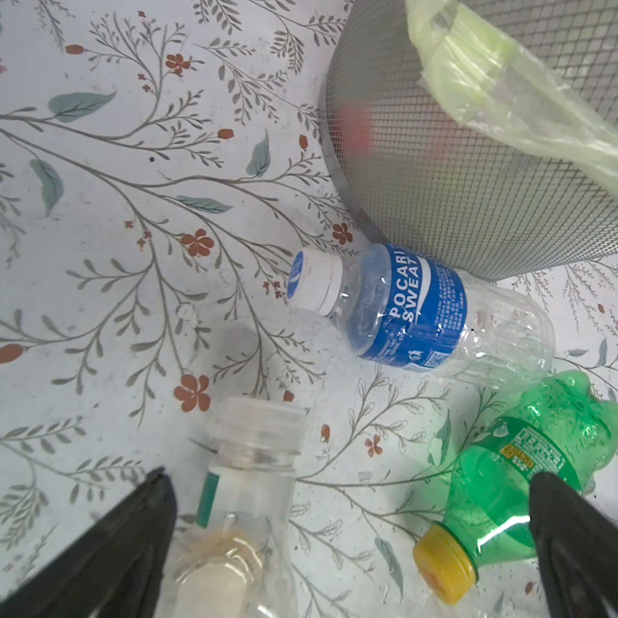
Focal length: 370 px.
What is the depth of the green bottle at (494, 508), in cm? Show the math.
Real span ~ 14.9 cm
Endpoints: (431, 589), (590, 387)
Apparent span = sqrt((590 - 431)**2 + (589 - 387)**2) = 257 px
Depth = focal length * real span / apparent span = 370 * 14.9 / 257 = 21.5 cm
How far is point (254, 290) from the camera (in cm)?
21.6
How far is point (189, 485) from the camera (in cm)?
18.3
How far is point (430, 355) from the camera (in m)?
0.20
